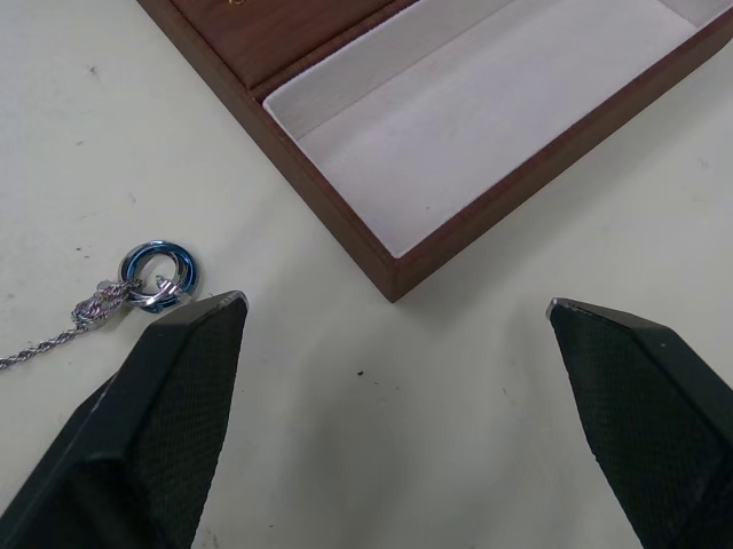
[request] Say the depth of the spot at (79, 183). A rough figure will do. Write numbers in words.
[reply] One hundred forty-six millimetres
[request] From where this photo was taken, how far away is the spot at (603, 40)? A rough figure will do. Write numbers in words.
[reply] One hundred fifty-seven millimetres
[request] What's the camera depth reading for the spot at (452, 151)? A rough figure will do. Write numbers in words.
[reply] One hundred forty-three millimetres
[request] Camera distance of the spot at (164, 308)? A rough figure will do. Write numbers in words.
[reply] One hundred twenty-nine millimetres
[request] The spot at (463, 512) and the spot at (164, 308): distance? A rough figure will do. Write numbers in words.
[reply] Ninety-eight millimetres
